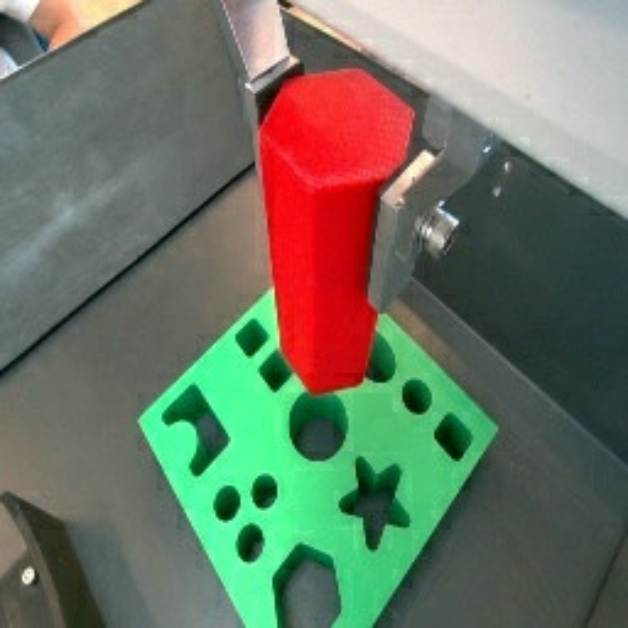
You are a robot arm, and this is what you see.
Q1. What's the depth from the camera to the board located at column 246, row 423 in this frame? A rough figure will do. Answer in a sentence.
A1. In camera coordinates, the board located at column 246, row 423 has a depth of 0.34 m.

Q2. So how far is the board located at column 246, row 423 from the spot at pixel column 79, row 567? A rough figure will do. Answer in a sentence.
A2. The segment joining the board located at column 246, row 423 and the spot at pixel column 79, row 567 has a length of 0.18 m.

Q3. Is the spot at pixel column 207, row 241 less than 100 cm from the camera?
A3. yes

